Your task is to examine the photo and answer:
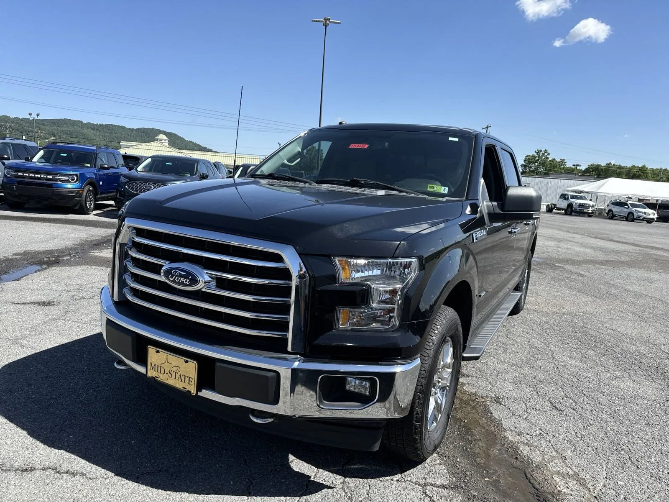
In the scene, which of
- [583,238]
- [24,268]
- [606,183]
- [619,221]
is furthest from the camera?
[606,183]

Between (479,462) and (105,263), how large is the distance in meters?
6.25

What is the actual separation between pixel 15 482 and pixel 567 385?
3.83 metres

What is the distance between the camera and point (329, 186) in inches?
135

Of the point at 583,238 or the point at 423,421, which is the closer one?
the point at 423,421

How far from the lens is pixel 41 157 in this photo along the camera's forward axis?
1369 centimetres

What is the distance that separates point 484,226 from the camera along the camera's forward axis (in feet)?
11.3

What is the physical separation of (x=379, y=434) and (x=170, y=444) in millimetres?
1238

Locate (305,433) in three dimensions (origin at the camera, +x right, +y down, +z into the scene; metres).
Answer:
(-0.14, 0.85, 2.35)

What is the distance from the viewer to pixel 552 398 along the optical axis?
3.84 m

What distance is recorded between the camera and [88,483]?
2.44m

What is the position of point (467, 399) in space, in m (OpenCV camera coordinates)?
(0.99, 1.10, 3.74)

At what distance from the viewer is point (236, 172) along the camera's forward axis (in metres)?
4.42

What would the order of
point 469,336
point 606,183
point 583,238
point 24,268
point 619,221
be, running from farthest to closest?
point 606,183 > point 619,221 > point 583,238 > point 24,268 > point 469,336

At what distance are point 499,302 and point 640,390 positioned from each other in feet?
4.27

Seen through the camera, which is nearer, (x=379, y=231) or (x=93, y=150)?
(x=379, y=231)

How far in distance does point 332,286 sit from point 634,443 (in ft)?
7.96

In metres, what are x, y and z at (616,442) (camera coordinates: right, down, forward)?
(1.80, 1.22, 3.22)

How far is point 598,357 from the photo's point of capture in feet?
16.0

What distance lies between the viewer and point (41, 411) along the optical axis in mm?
3062

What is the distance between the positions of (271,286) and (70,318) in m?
3.34

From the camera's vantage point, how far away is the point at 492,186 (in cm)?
415

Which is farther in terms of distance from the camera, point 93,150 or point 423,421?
point 93,150
